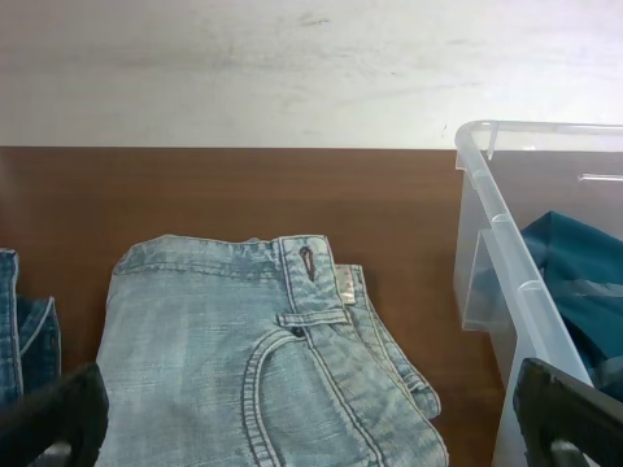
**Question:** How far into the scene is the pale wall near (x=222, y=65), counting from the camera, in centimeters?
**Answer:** 57.3 centimeters

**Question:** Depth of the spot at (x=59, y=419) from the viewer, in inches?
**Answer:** 3.1 inches

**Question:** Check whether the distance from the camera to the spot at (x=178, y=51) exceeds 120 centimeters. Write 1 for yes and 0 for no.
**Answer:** 0

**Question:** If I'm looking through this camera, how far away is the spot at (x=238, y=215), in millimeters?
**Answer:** 477 millimeters

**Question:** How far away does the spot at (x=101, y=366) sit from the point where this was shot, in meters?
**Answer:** 0.257 meters

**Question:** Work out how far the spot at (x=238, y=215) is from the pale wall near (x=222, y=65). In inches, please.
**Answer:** 9.2 inches

